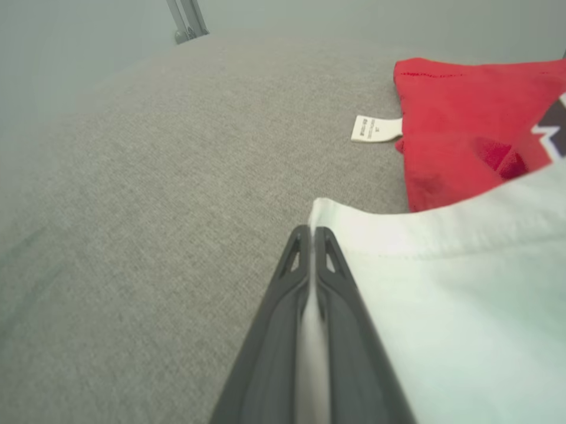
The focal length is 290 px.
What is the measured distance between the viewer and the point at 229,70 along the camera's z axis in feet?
1.20

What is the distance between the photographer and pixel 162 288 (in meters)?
0.16

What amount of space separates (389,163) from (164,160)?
17.3 cm

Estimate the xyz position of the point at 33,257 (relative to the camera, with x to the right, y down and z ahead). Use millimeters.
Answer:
(-168, 30, 201)

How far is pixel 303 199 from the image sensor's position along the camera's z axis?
0.573 feet

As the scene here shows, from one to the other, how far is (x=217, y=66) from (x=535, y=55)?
49.1 centimetres

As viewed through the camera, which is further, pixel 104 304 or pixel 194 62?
pixel 194 62

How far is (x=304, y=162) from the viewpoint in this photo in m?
0.20

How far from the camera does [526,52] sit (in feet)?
1.40

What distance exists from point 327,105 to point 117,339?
0.730 feet

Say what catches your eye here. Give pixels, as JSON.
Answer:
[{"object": "white cloth", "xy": [514, 283]}]

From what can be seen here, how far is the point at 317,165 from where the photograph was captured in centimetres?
19.5

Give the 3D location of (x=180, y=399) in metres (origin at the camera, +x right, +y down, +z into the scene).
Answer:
(-0.041, 0.075, 0.118)

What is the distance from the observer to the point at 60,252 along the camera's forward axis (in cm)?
19.6

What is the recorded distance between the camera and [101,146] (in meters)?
0.28

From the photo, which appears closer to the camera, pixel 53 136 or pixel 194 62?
pixel 53 136

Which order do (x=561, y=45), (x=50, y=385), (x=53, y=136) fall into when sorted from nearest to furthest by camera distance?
(x=50, y=385) → (x=53, y=136) → (x=561, y=45)

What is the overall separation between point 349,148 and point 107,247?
0.17 metres
